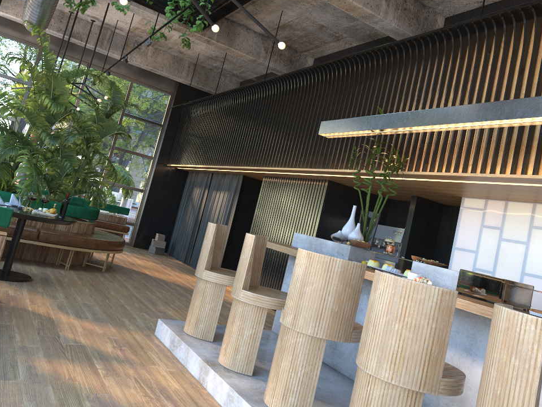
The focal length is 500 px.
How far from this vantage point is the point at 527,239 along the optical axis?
4.78 m

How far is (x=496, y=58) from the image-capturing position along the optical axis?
432 centimetres

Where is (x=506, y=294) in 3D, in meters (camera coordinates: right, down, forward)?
(1.49, 0.58, 3.09)

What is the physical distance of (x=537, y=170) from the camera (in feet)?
12.3

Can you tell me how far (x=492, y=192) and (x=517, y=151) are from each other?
0.92 metres

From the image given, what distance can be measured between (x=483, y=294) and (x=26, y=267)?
5.65 meters

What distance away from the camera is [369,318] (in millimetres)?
2529

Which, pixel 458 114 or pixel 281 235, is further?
pixel 281 235

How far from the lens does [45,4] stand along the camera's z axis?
23.9 ft

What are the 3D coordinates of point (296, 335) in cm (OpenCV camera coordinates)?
(16, 79, 310)

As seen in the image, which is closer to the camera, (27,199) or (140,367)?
(140,367)

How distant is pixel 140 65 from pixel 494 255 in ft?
29.1

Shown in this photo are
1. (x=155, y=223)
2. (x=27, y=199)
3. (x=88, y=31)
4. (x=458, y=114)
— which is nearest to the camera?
(x=458, y=114)

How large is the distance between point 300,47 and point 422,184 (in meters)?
4.49

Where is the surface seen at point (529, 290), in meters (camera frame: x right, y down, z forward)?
(1.57, 0.54, 2.96)

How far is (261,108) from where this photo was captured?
8.49m

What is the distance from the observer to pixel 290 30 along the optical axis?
8.23m

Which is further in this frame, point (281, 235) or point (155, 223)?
point (155, 223)

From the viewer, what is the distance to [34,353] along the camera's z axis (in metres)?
3.69

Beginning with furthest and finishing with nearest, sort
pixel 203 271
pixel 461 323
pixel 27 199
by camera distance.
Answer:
pixel 27 199 > pixel 203 271 > pixel 461 323

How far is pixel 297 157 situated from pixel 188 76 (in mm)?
5646

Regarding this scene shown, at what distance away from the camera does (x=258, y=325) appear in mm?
3708

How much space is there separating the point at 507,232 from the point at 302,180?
3425 millimetres
